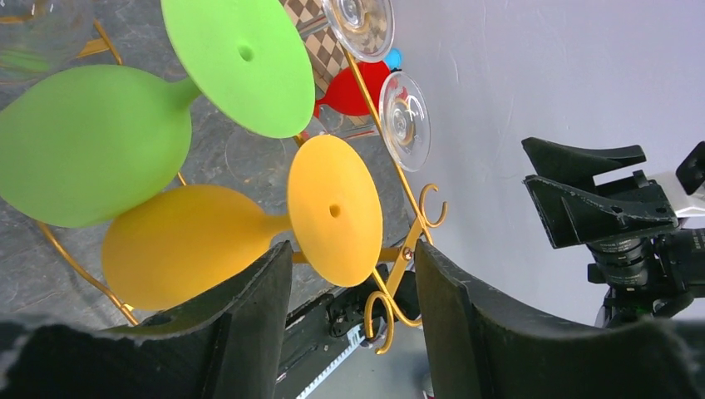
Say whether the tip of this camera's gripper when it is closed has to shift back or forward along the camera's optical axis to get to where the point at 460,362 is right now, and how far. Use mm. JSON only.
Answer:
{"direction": "back", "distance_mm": 69}

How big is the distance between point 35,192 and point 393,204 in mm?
721

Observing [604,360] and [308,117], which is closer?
[604,360]

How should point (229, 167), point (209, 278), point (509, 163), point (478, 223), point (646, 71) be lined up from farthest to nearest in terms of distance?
point (478, 223) > point (509, 163) > point (646, 71) > point (229, 167) > point (209, 278)

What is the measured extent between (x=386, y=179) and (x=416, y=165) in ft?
1.902

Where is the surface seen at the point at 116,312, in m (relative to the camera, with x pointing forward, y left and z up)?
(0.393, 0.267, -0.123)

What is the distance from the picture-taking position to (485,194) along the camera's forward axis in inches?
33.08

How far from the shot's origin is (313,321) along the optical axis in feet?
2.039

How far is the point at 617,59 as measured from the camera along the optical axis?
63.7 centimetres

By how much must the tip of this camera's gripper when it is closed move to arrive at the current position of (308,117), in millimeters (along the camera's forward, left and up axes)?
(15, 21, 56)

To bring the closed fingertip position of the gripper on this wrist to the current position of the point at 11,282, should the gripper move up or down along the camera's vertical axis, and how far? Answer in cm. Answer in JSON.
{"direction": "down", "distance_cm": 5.7}

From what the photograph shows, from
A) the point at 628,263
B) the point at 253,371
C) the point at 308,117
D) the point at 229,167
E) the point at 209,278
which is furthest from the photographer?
the point at 229,167

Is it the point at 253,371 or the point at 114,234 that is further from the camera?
the point at 114,234

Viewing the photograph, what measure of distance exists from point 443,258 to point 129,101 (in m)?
0.158

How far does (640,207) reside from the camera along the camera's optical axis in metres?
0.320

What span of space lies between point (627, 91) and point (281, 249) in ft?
2.474

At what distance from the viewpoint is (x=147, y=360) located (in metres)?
0.047

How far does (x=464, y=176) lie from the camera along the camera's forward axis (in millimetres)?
857

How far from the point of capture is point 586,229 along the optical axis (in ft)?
1.117

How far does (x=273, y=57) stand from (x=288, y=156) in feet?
1.515

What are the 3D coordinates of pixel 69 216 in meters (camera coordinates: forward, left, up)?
(0.199, 0.161, -0.009)

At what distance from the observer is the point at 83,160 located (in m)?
0.170

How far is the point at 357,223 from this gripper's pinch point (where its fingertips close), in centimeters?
4.1

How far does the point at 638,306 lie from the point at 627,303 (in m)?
0.010

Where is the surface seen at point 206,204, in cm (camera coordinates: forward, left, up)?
(20.9, 8.8, -0.2)

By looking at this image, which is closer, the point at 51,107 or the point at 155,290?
the point at 51,107

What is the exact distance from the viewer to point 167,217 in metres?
0.208
